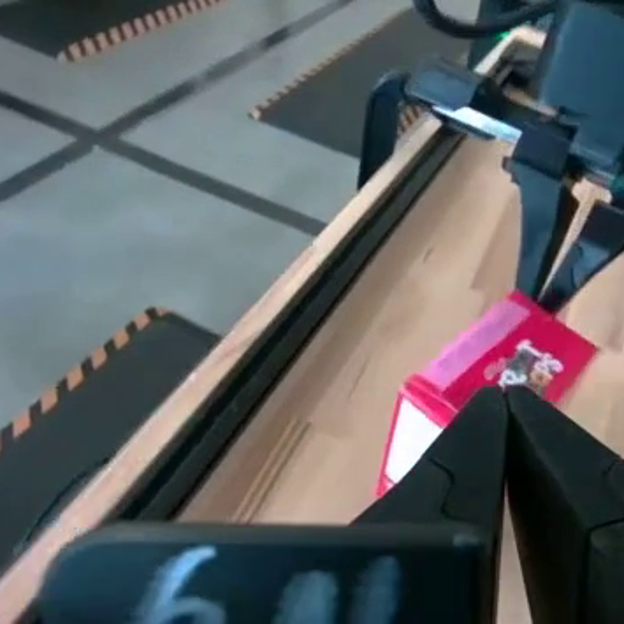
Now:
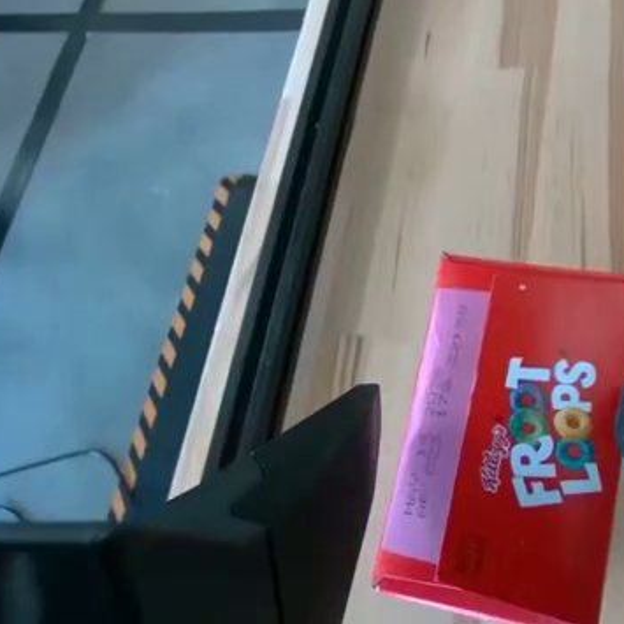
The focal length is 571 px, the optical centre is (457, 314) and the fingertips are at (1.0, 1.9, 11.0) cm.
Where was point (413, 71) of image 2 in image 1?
[413, 266]
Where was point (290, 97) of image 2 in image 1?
[319, 246]
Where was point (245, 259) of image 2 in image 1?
[241, 333]
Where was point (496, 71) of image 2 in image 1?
[468, 288]
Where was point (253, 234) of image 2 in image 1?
[255, 319]
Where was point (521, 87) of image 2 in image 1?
[482, 304]
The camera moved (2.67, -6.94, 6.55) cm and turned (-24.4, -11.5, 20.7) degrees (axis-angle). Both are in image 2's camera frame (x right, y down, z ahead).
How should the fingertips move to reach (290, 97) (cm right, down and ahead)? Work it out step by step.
Match in image 1: (319, 246)
Lens distortion: small
Corrected for the turn = (319, 246) rotated by (24.4, 11.5, -20.7) degrees = (361, 23)
Shift in y = 23 - 97 = -74 px
Pixels from centre = 23 - 314 = -291 px
Depth = (focal length * move down - pixels from centre * move ahead) / shift = (571 * (-6.94) - (-291) * 6.55) / (-74) = (-3962.74 - (-1906.05)) / (-74) = -2056.69 / (-74) = 27.8 cm
Right of the camera = (x - centre x) * depth / focal length = (290 - 457) * 27.8 / 571 = -8.1 cm
Down from the camera = (y - centre y) * depth / focal length = (97 - 314) * 27.8 / 571 = -10.6 cm
From the fingertips = (right, down, depth) - fingertips = (-8.1, -10.6, 27.8) - (1.0, 1.9, 11.0) = (-9.1, -12.5, 16.8) cm
Is that point where the fingertips would close? no
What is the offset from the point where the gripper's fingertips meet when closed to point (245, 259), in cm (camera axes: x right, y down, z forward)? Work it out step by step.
Match in image 1: (241, 333)
Lens distortion: small
Corrected for the turn = (241, 333) rotated by (24.4, 11.5, -20.7) degrees = (332, 146)
Shift in y = 146 - 259 = -113 px
Pixels from centre = 146 - 314 = -168 px
Depth = (focal length * move down - pixels from centre * move ahead) / shift = (571 * (-6.94) - (-168) * 6.55) / (-113) = (-3962.74 - (-1100.4)) / (-113) = -2862.34 / (-113) = 25.3 cm
Right of the camera = (x - centre x) * depth / focal length = (245 - 457) * 25.3 / 571 = -9.4 cm
Down from the camera = (y - centre y) * depth / focal length = (259 - 314) * 25.3 / 571 = -2.4 cm
From the fingertips = (right, down, depth) - fingertips = (-9.4, -2.4, 25.3) - (1.0, 1.9, 11.0) = (-10.4, -4.3, 14.3) cm
Is that point where the fingertips would close? no
